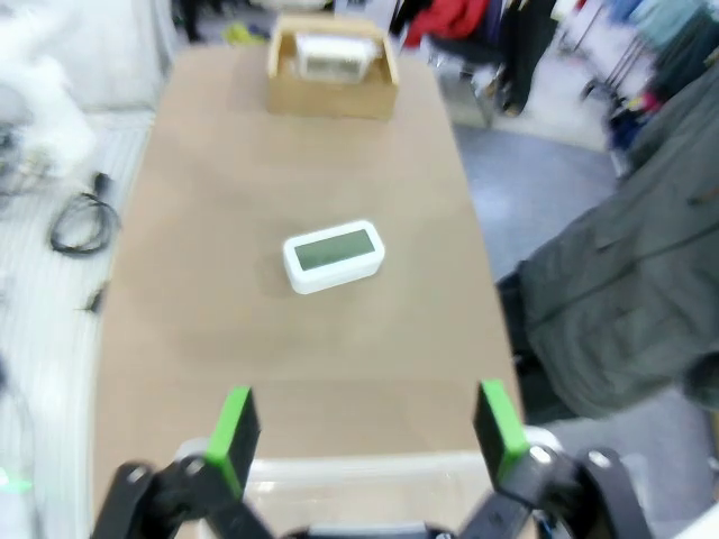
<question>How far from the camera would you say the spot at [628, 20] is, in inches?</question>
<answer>Approx. 85.2 in.</answer>
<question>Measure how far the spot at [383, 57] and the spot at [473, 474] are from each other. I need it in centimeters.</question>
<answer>Approx. 78.9 cm.</answer>
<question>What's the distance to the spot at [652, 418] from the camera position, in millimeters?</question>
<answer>Approx. 1489 mm.</answer>
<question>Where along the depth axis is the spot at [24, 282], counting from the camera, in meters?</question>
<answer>Approx. 0.619 m.</answer>
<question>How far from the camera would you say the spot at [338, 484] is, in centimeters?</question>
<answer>Approx. 46.0 cm.</answer>
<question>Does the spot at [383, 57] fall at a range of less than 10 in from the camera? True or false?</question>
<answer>False.</answer>
